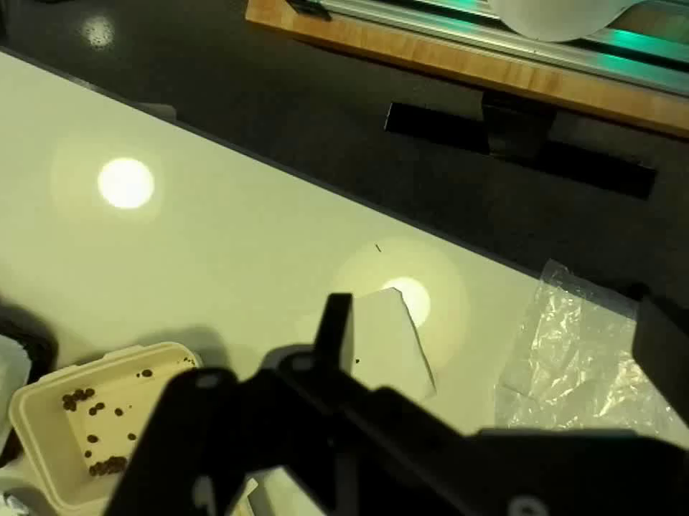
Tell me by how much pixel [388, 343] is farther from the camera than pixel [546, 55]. 81 millimetres
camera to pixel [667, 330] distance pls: 133 millimetres
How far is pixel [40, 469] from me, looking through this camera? 645 millimetres
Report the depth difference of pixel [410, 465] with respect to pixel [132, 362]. -546 millimetres
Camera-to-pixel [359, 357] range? 569 millimetres
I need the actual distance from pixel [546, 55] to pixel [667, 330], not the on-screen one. 416 millimetres
